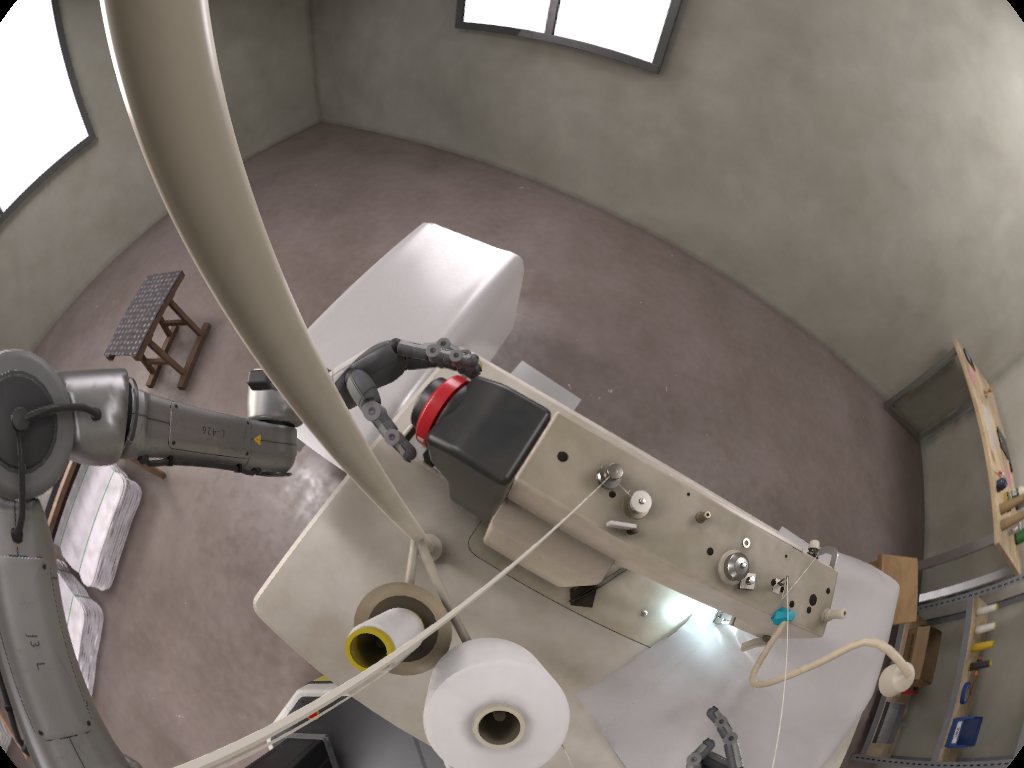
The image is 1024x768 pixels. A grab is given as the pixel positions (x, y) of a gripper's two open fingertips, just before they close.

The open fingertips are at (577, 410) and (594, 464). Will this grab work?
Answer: No

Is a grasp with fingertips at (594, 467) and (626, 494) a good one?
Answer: Yes

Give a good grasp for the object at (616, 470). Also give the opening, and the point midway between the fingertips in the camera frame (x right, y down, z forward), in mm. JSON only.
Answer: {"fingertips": [[595, 498], [619, 457]], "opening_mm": 49, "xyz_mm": [90, 87, 337]}

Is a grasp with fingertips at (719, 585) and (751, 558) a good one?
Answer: Yes

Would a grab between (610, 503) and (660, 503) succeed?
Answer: Yes

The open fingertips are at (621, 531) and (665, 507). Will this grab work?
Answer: No

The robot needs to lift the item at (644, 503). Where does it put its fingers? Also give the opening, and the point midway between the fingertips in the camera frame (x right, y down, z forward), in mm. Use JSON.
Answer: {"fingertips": [[618, 507], [654, 500]], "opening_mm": 39, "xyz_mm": [116, 112, 326]}

